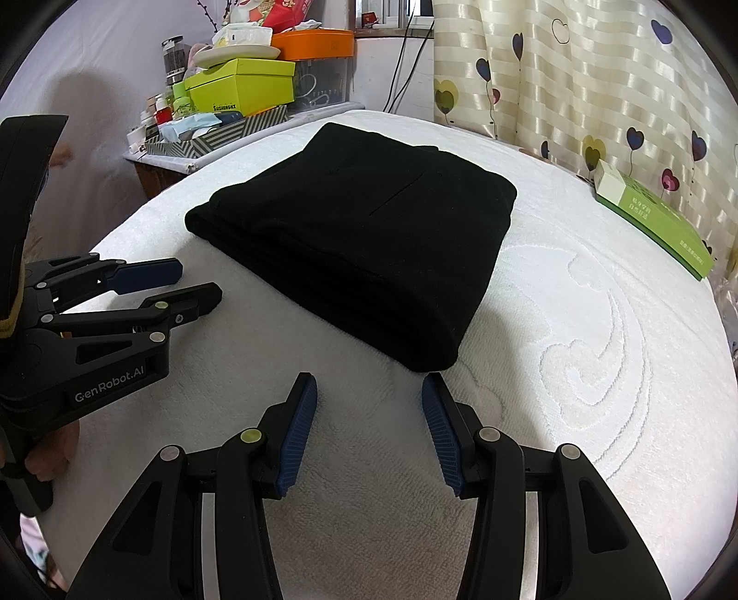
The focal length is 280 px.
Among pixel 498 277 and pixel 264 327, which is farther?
pixel 498 277

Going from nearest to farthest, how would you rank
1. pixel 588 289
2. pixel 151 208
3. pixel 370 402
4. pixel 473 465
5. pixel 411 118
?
1. pixel 473 465
2. pixel 370 402
3. pixel 588 289
4. pixel 151 208
5. pixel 411 118

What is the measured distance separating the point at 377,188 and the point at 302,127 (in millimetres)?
311

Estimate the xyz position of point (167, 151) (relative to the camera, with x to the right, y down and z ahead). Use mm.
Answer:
(-399, -317, 399)

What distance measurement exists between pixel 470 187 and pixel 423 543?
22.9 centimetres

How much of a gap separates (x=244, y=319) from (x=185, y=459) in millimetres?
95

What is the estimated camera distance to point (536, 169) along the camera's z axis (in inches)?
12.46

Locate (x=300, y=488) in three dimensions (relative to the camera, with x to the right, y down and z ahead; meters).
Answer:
(-0.027, 0.071, 0.095)

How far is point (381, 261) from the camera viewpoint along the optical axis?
0.414 feet

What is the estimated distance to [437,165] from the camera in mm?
217

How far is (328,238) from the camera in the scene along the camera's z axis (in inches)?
5.33

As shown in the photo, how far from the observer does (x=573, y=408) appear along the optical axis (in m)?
0.113

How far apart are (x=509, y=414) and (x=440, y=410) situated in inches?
1.92

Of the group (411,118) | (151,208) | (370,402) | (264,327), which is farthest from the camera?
(411,118)

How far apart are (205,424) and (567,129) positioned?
65.4cm

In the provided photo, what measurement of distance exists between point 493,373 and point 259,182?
0.676 ft

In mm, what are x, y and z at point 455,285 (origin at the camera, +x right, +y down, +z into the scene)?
(42, -11, 130)

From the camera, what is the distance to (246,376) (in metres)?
0.126

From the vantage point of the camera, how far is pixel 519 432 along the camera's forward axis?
0.354 ft

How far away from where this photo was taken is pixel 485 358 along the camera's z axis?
133mm

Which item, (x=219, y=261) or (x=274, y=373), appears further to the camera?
(x=219, y=261)

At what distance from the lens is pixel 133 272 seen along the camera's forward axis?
0.130 m
